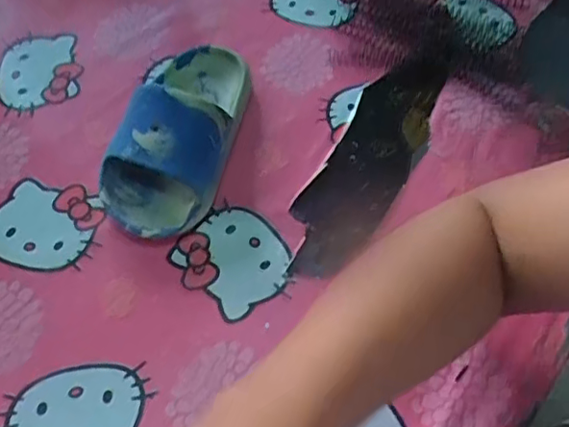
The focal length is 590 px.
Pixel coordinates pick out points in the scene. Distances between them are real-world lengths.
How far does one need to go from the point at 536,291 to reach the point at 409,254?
0.225 ft

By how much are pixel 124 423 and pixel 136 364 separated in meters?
0.037

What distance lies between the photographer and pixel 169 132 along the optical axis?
0.416 metres

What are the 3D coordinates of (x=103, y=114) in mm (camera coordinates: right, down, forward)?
(-149, -81, 489)

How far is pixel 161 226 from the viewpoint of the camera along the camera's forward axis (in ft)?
1.368

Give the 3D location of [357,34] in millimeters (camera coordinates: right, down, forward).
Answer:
(68, -167, 553)

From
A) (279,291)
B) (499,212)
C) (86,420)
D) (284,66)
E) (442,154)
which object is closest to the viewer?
(499,212)

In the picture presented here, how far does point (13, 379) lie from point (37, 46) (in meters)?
0.299

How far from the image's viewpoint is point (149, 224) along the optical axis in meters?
0.419

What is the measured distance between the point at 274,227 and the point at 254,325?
0.075 meters

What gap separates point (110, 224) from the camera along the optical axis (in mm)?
429

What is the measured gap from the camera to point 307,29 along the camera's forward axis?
1.821 ft

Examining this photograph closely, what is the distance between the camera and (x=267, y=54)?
51.4cm

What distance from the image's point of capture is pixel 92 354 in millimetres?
387

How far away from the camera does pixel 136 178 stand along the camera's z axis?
0.420 m

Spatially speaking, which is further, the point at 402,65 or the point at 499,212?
the point at 402,65

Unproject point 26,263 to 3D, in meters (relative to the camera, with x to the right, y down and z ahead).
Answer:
(-0.183, 0.036, 0.420)

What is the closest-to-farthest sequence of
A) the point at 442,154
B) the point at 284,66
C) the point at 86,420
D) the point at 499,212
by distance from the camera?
1. the point at 499,212
2. the point at 86,420
3. the point at 442,154
4. the point at 284,66

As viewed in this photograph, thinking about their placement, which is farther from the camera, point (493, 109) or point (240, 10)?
point (240, 10)

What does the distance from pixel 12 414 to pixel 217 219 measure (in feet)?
0.602

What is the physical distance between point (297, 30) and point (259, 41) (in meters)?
0.047

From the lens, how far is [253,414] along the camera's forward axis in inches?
8.18

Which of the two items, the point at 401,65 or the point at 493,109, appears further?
the point at 401,65
